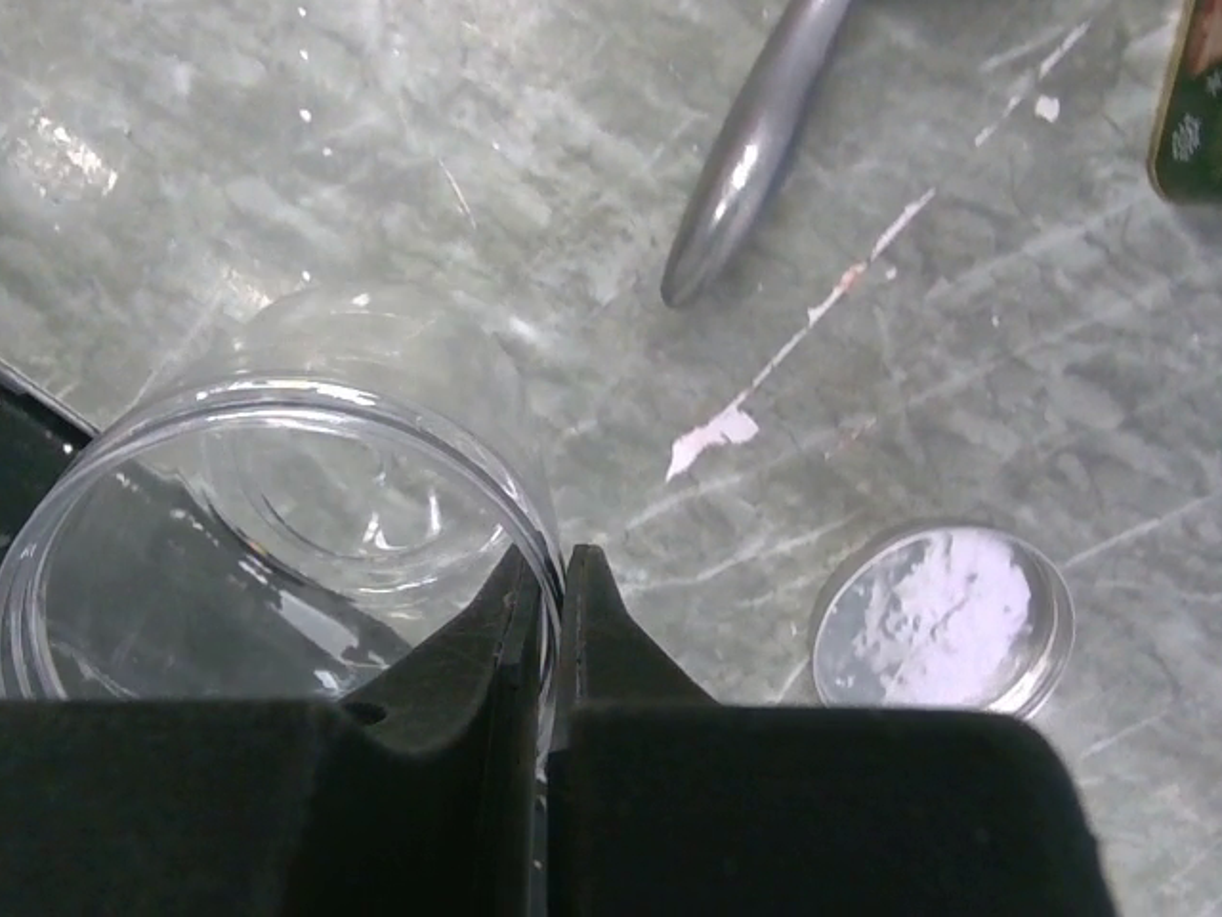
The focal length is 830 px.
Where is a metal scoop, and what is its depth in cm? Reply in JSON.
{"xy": [760, 153], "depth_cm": 19.1}
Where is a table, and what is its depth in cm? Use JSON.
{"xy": [338, 172], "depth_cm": 23.5}
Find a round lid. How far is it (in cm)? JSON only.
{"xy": [946, 614], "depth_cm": 28.1}
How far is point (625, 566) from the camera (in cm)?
27.5
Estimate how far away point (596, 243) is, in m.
0.24
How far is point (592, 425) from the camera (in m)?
0.26
